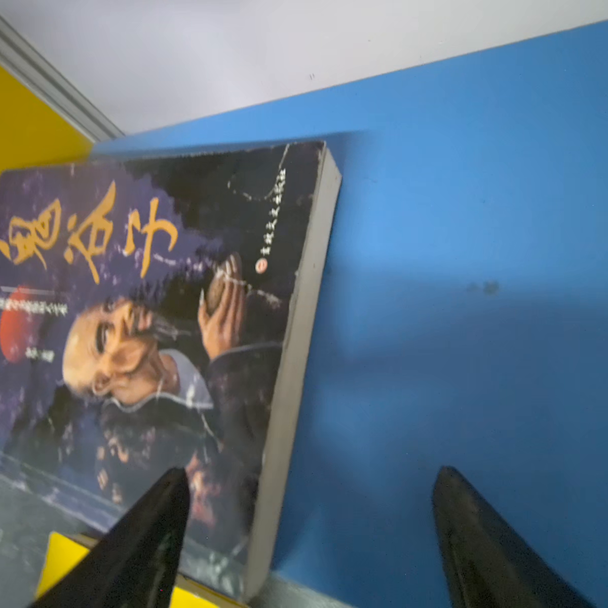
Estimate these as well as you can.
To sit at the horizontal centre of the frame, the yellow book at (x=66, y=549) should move right.
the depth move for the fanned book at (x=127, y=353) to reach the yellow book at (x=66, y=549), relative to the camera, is farther
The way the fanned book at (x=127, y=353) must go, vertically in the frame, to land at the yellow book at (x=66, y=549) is down.
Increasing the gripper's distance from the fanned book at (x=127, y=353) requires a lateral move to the right.
